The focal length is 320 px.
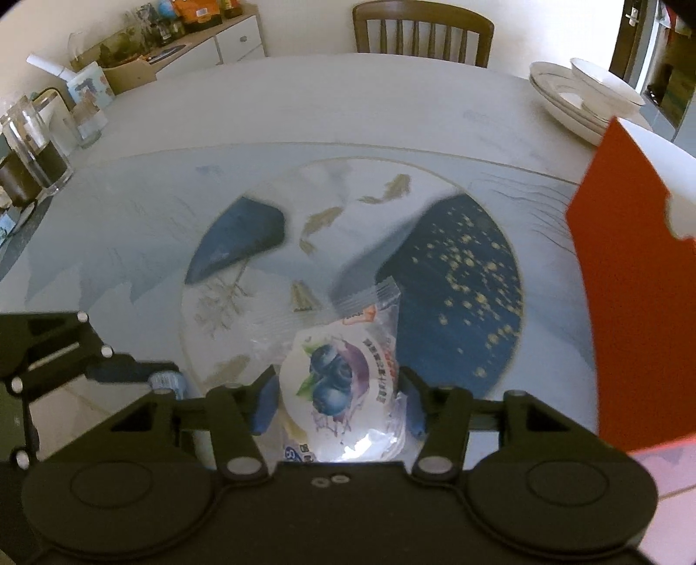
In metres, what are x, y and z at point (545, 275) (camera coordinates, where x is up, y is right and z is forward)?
(0.015, 0.149, 0.202)

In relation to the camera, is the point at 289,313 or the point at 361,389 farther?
the point at 289,313

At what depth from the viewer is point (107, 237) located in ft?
0.875

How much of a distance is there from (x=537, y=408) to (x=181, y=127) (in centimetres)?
47.3

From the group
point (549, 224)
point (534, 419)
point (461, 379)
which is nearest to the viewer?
point (534, 419)

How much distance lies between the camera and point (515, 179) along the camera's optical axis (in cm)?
25.4

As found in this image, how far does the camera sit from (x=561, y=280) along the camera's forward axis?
19.9cm

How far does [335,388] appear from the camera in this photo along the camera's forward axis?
4.46 inches

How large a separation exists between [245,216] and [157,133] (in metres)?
0.273

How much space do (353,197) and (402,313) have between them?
11.0cm

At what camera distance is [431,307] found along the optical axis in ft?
0.652

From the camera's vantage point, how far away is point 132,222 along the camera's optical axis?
272mm

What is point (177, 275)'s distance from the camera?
9.06 inches

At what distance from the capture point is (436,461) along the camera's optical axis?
0.059 meters

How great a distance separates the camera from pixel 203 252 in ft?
0.783

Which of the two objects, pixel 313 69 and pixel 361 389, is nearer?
pixel 361 389

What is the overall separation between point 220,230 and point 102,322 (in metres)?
0.130

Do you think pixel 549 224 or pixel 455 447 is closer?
pixel 455 447

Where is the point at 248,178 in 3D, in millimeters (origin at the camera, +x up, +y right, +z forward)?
(110, -86, 280)

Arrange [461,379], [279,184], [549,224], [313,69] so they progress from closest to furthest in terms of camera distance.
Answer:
1. [461,379]
2. [549,224]
3. [279,184]
4. [313,69]

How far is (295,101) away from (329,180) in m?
0.180

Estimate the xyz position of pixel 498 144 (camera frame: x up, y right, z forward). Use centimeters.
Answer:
(15.9, 16.5, 28.3)

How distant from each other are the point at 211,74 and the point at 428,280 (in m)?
0.572
